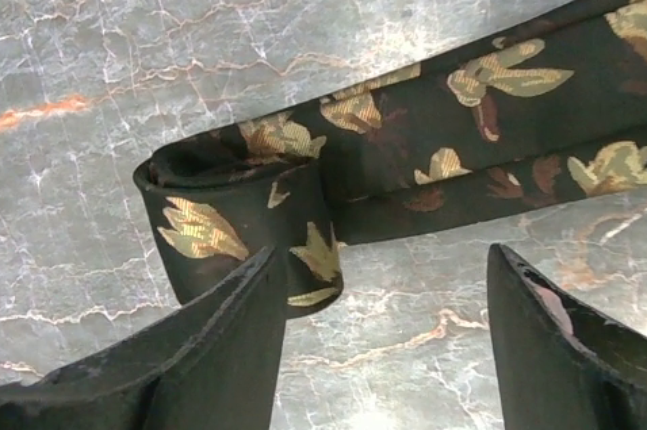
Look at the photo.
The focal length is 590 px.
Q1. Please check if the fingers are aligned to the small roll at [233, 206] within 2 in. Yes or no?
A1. Yes.

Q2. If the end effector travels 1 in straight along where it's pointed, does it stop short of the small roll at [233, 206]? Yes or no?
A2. No.

